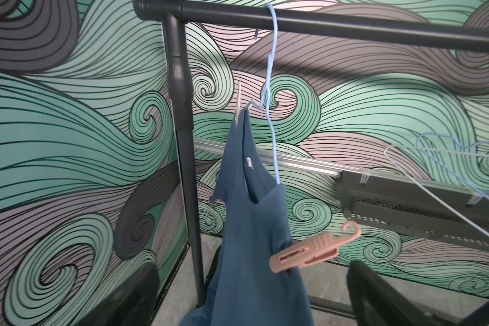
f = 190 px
Query: For the fingertips to meet the rail at column 337, row 23, what sideways, vertical and forward/back shift is required (inches)? Use signs: + is left and down and forward.
Result: [-3.4, -4.5, +6.7]
